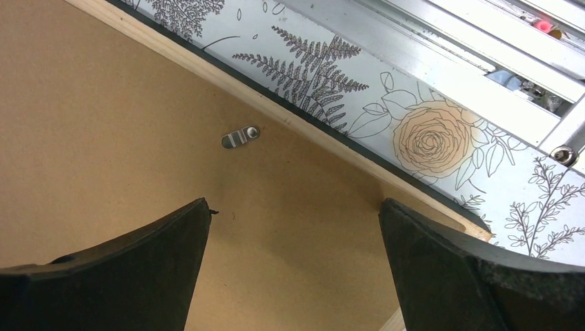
### How far am I from the board near (103, 138), measured at the fingertips?
12.8 cm

